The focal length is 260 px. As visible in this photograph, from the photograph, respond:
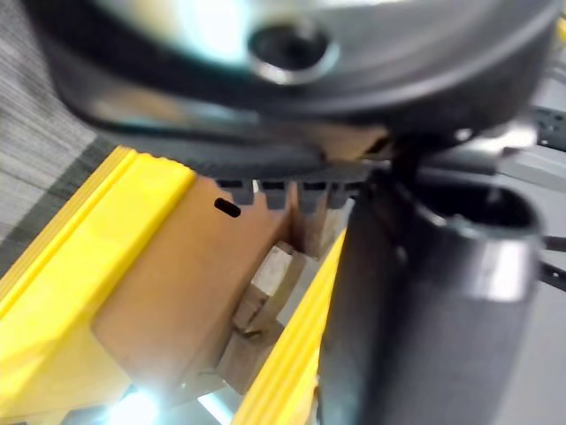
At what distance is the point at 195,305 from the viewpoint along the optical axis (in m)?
0.551

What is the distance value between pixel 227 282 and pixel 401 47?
0.545 m

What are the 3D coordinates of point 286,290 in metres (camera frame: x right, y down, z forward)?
(-0.019, 0.133, 0.564)

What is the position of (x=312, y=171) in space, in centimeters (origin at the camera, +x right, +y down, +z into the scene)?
(0.5, -1.5, 6.9)

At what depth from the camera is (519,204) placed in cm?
4.5

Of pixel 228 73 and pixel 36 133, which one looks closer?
pixel 228 73

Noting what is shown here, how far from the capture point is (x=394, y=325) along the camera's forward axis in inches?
1.78

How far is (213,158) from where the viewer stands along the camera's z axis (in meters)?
0.065

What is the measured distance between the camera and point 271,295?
53.2cm

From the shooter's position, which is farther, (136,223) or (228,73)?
(136,223)

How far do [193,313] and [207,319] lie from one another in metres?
0.039

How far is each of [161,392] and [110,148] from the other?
620 mm

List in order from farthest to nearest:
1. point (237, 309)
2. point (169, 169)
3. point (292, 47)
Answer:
point (169, 169)
point (237, 309)
point (292, 47)

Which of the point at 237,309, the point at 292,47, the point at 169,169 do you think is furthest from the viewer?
the point at 169,169

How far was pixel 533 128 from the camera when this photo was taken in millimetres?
45

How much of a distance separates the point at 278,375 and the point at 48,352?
2.048 ft

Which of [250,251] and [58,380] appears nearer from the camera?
[250,251]

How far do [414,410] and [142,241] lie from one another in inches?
27.64

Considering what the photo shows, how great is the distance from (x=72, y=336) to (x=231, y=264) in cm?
43.0

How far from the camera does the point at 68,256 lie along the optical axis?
1.747 feet

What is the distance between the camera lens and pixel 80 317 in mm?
612

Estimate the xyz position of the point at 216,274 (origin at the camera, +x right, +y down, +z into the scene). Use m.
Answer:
(-0.167, 0.096, 0.558)

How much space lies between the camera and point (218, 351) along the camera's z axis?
1.810ft
